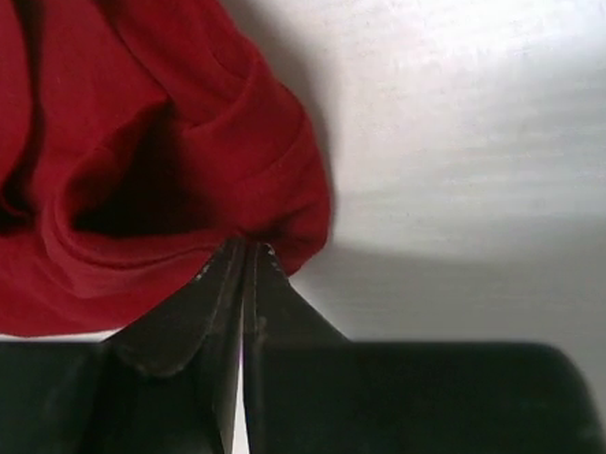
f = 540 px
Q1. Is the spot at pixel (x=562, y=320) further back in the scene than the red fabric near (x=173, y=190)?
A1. Nope.

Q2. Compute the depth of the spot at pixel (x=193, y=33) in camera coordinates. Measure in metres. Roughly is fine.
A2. 0.15 m.

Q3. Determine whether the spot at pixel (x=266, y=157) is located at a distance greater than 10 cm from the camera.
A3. Yep.

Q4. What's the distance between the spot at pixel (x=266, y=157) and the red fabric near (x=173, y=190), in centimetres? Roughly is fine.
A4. 5 cm.

